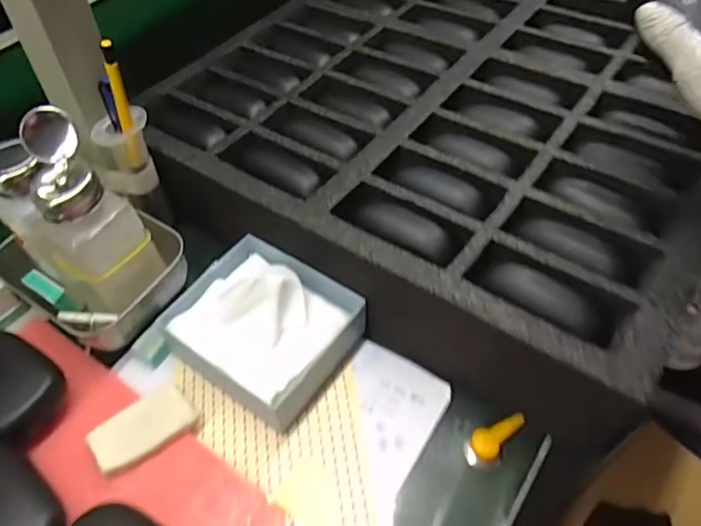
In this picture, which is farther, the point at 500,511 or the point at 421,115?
the point at 421,115

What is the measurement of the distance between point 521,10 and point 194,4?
0.50 metres

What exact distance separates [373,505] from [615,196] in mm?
264

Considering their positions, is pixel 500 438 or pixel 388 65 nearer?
pixel 500 438

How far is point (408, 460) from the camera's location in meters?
0.35

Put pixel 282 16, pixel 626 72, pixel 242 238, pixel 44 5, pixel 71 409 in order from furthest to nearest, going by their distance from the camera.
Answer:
pixel 282 16 → pixel 626 72 → pixel 242 238 → pixel 71 409 → pixel 44 5

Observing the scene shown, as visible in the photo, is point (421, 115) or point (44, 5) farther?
point (421, 115)

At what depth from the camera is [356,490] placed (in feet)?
1.12

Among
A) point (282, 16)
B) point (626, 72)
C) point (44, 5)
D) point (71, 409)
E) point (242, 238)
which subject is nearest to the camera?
point (44, 5)

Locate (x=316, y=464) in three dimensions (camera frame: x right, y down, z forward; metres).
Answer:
(-0.022, 0.127, 0.350)

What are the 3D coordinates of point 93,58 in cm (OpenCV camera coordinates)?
(-17.1, -13.6, 35.0)

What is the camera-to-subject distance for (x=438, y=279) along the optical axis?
33.9 cm

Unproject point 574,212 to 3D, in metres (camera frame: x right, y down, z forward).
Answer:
(0.149, -0.034, 0.383)

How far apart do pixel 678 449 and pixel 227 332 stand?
49.3 cm

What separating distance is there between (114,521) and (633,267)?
0.34 metres

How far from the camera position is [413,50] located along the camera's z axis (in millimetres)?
520

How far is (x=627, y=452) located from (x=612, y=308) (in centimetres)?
31.7

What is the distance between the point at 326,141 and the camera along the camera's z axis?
443mm

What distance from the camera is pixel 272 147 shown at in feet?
1.40

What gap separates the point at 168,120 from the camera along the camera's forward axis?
44.9 cm

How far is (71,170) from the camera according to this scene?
1.077 feet

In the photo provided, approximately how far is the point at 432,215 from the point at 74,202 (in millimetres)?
233

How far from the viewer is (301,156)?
1.388 ft
